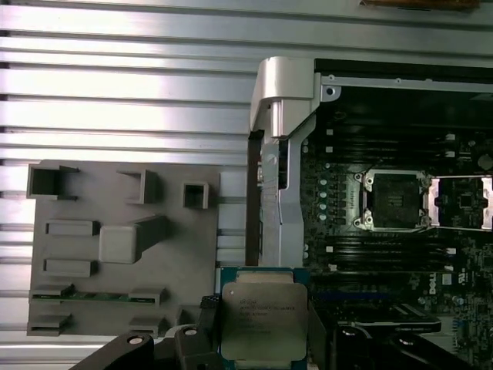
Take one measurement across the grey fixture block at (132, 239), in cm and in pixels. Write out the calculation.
True span ≈ 3.0 cm
Endpoints: (129, 223), (136, 260)
Span in pixels = sqrt((136 - 129)^2 + (260 - 223)^2) = 38 px
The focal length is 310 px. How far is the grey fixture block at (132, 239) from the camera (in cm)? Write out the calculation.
Depth = focal length * true span / span in pixels = 310 * 3.0 / 38 = 24.5 cm
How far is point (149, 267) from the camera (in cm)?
36.9
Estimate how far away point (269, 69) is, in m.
0.217
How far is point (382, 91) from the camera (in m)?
0.230
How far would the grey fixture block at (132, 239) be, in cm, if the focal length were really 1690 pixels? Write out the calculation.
Depth = focal length * true span / span in pixels = 1690 * 3.0 / 38 = 133.4 cm
